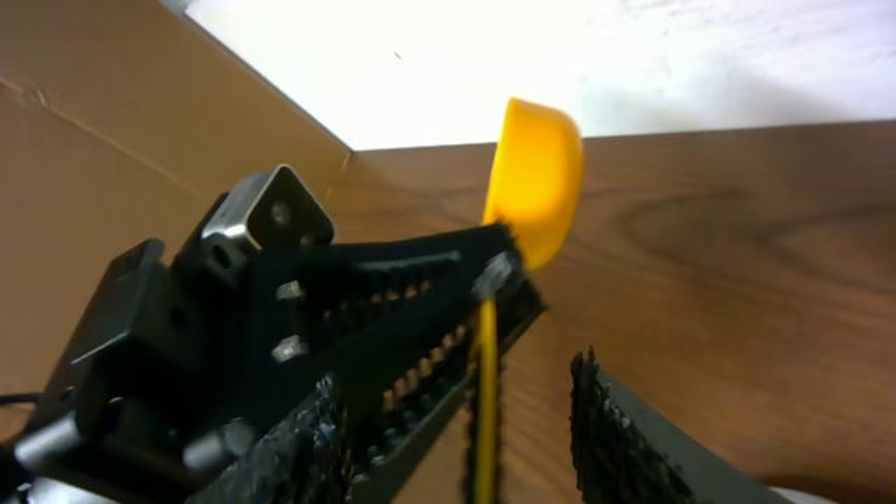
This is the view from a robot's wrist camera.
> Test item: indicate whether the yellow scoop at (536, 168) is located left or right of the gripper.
right
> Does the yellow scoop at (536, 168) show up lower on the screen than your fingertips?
no
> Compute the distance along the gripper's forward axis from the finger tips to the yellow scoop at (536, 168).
6.5 centimetres
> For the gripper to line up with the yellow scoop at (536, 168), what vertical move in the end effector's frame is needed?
3.6 centimetres up
